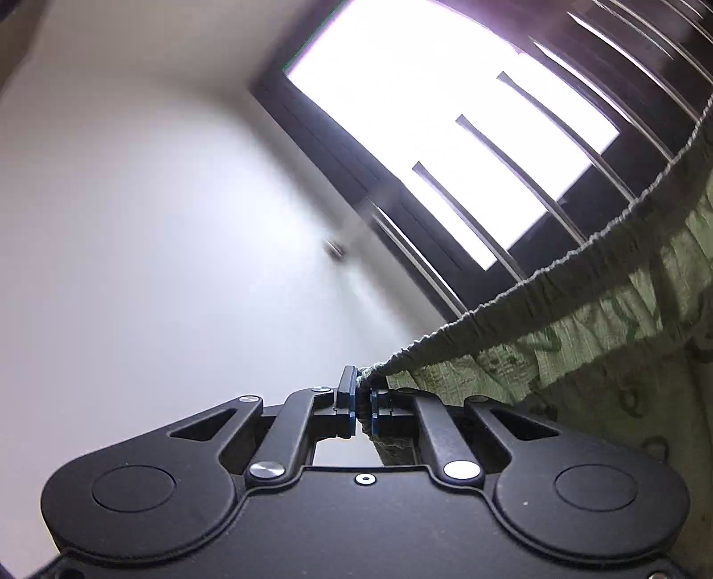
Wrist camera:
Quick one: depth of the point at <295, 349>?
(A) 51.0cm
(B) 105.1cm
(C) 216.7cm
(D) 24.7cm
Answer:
A
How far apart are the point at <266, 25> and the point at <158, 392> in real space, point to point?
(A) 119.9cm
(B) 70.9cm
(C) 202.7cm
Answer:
A
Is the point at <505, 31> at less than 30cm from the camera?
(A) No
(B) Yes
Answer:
A
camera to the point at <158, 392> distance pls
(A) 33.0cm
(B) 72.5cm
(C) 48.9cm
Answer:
A
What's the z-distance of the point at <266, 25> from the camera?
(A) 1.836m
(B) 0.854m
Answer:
B
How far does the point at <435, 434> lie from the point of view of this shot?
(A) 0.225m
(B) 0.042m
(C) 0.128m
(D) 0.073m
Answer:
D
